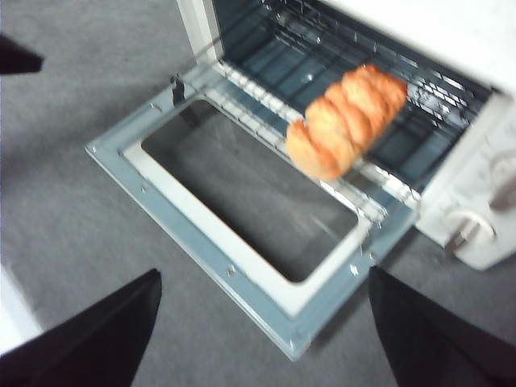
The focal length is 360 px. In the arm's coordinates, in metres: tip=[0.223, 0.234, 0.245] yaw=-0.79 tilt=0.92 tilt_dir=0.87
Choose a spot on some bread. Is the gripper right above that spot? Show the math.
Bread: at (347, 121)
Spot straight below the gripper: (291, 354)
Gap right in the image ~ 0.052 m
Gap up in the image ~ 0.154 m
Image right, in the arm's axes = (cos(yaw), sin(yaw)) = (cos(-0.79), sin(-0.79)) = (0.704, -0.710)
Image up, in the arm's axes = (-sin(yaw), cos(yaw)) = (0.710, 0.704)
Move = gap right * image right + gap up * image up = 0.052 * (0.704, -0.710) + 0.154 * (0.710, 0.704) = (0.146, 0.071) m
New position = tip + move = (0.223, 0.234) + (0.146, 0.071) = (0.369, 0.305) m
Distance to move = sqrt(0.146**2 + 0.071**2) = 0.162 m
Lined up (within 0.02 m)? 0.162 >= 0.02, so no
